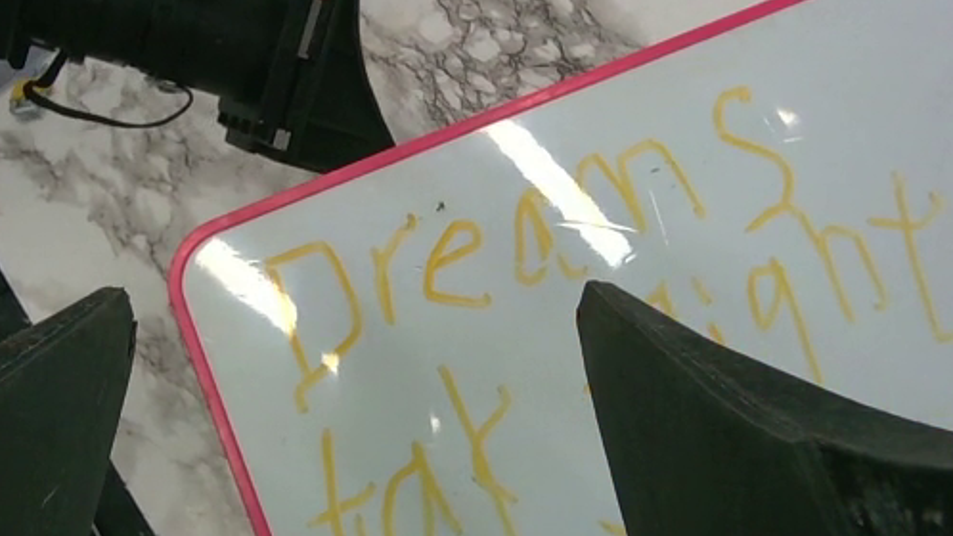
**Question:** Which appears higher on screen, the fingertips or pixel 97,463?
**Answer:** the fingertips

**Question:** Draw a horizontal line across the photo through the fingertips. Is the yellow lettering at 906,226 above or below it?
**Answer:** above

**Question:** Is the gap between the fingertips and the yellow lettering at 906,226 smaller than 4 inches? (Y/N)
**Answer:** N

